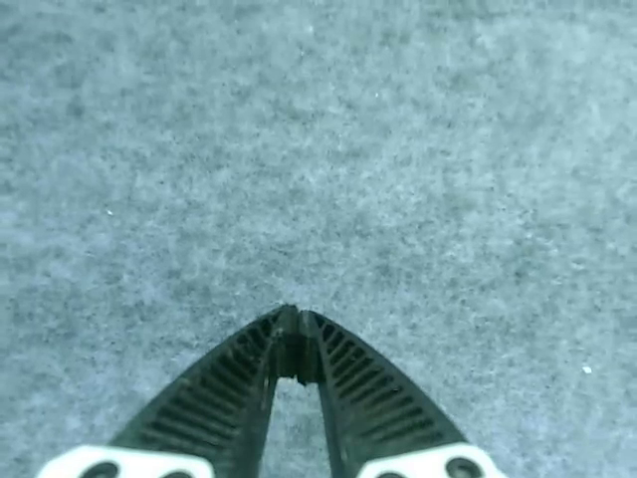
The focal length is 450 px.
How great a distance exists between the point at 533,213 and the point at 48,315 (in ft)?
0.51

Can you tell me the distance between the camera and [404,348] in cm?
13.9

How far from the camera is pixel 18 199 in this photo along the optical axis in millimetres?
141

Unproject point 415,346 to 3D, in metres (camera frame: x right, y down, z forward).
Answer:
(0.026, 0.033, 0.139)

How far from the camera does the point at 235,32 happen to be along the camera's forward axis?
0.15 meters

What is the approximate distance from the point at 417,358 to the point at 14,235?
5.13 inches

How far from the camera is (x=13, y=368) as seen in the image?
133 millimetres

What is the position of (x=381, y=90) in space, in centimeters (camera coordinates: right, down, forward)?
(1.7, -5.0, 15.2)

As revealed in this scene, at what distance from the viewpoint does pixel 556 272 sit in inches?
5.70

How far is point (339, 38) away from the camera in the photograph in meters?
0.15

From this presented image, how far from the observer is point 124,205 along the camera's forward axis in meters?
0.14

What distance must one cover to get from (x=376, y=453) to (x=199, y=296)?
0.258 ft

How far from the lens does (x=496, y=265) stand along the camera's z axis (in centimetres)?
14.4

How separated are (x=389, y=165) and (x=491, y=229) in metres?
0.04

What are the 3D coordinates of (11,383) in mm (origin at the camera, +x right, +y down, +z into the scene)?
(-95, 43, 133)

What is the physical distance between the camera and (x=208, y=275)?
0.14 meters

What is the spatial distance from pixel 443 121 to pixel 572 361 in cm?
8.7

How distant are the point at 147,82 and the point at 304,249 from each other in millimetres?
76
